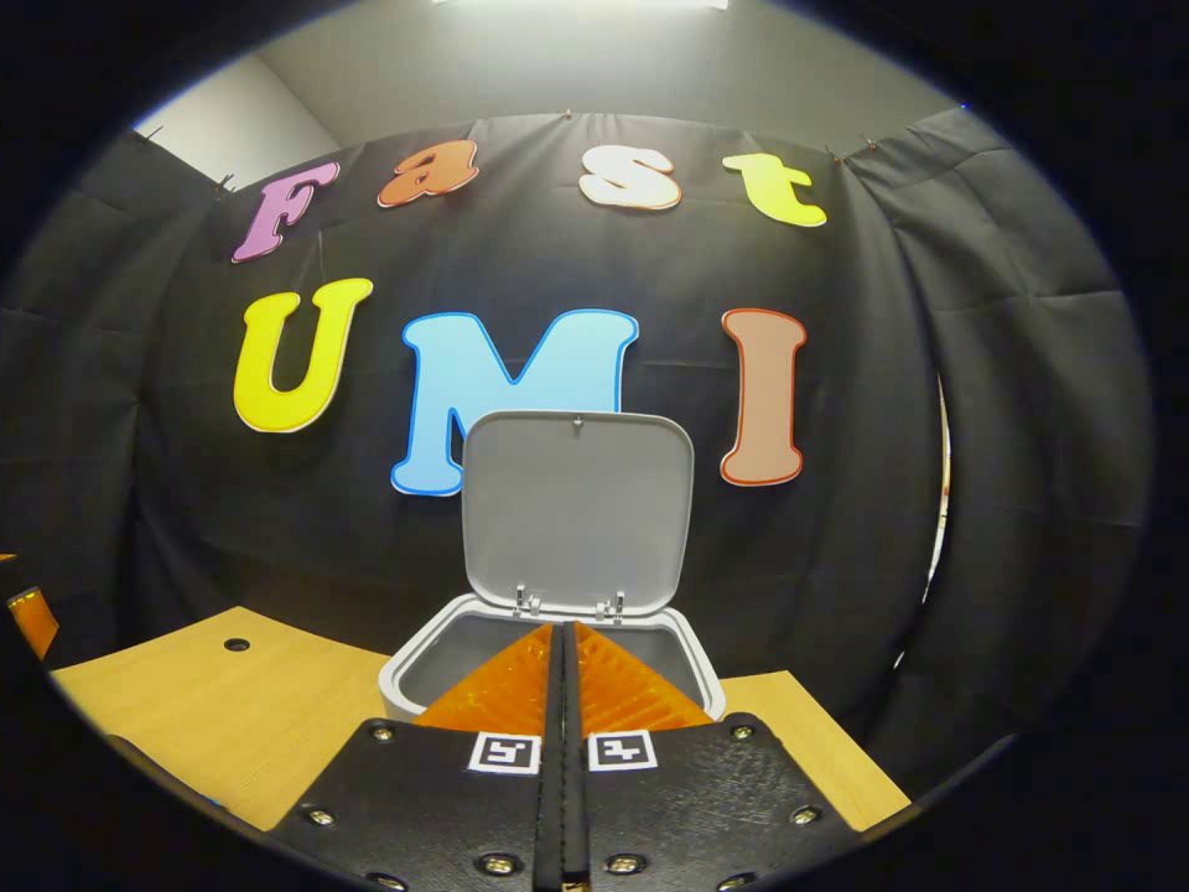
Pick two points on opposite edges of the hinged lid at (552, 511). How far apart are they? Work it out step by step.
Actual size ≈ 18.3 cm
Edges: (460, 507), (689, 518)
Size in the image = √((689 - 460)² + (518 - 507)²) = 229 px
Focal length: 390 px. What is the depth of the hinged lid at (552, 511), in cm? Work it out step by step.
Depth = focal length × actual size / size in the image = 390 × 18.3 / 229 = 31.2 cm
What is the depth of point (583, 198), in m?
0.513
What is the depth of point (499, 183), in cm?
51.9
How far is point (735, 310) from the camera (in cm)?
49.1
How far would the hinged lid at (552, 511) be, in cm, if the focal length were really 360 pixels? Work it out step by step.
Depth = focal length × actual size / size in the image = 360 × 18.3 / 229 = 28.8 cm
